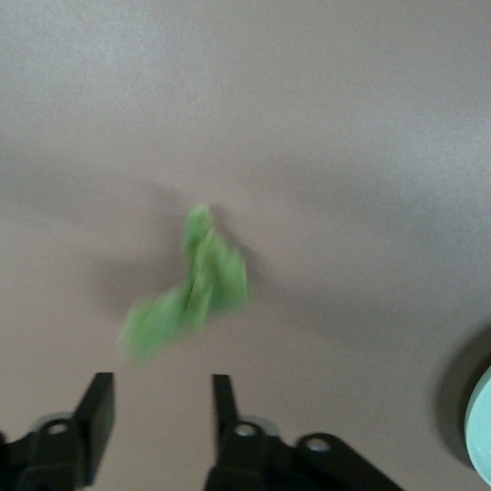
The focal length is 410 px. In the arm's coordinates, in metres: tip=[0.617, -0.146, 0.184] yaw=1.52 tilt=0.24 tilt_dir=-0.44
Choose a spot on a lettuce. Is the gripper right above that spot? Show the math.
Lettuce: at (194, 283)
Going straight down, the gripper lands at: (194, 266)
Gap right in the image ≈ -0.001 m
Gap up in the image ≈ -0.017 m
Image right, in the arm's axes = (cos(yaw), sin(yaw)) = (cos(1.52), sin(1.52)) = (0.051, 0.999)
Image up, in the arm's axes = (-sin(yaw), cos(yaw)) = (-0.999, 0.051)
Move = gap right · image right + gap up · image up = -0.001 · (0.051, 0.999) + (-0.017) · (-0.999, 0.051) = (0.017, -0.002) m
Goal = tip + move = (0.617, -0.146) + (0.017, -0.002) = (0.634, -0.148) m
Distance to move = √(0.017² + (-0.002)²) = 0.017 m
Lined up (within 0.02 m)? 0.017 < 0.02, so yes
